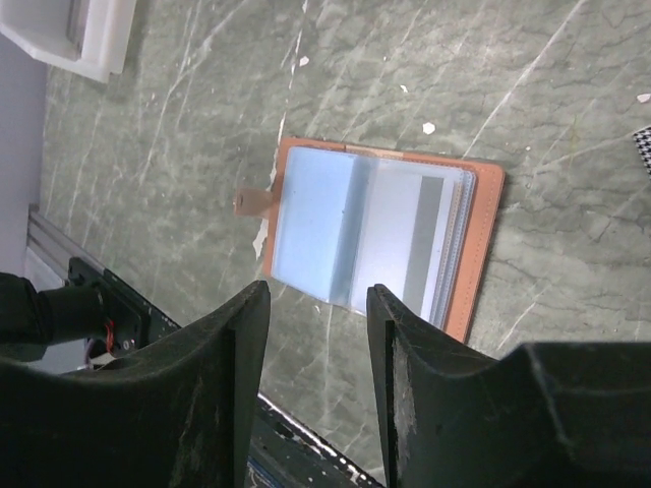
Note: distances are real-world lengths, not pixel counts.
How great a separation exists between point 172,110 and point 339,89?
0.202 metres

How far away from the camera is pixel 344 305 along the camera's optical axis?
26.0cm

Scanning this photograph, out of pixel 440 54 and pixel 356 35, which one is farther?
pixel 356 35

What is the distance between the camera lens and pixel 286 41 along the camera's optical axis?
29.2cm

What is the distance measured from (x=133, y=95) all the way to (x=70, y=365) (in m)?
0.402

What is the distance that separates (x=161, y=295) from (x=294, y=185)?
0.224m

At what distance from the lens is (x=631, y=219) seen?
0.172m

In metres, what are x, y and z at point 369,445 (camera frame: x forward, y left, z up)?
(0.261, -0.024, -0.134)

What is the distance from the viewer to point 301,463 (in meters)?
0.298

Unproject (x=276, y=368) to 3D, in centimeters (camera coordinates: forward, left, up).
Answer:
(31.2, 4.5, -10.0)

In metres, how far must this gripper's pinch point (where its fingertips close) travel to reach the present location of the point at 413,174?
0.103

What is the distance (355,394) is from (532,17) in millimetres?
239

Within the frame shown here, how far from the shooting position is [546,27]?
18.9 cm

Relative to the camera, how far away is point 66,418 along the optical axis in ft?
0.151

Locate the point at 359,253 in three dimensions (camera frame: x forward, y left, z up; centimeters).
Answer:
(24.8, -1.6, -0.8)

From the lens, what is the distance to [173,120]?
385 mm

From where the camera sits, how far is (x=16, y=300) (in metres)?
0.388

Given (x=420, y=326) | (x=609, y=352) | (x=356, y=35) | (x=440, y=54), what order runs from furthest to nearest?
(x=356, y=35) → (x=440, y=54) → (x=420, y=326) → (x=609, y=352)

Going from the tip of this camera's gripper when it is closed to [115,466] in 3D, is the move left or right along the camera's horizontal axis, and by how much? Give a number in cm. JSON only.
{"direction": "left", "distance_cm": 2.8}

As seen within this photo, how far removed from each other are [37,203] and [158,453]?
748 mm

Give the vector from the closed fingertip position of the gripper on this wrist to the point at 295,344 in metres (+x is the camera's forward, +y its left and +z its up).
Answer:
(0.149, 0.025, -0.060)

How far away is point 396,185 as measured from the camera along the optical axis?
0.747 feet

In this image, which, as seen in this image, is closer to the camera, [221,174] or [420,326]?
[420,326]

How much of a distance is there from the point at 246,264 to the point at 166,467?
263 millimetres

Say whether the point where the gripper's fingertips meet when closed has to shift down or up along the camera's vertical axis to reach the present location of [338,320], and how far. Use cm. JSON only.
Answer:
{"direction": "down", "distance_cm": 3.7}

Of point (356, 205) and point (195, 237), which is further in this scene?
point (195, 237)

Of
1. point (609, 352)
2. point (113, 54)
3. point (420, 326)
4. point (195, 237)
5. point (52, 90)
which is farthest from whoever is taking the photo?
point (52, 90)
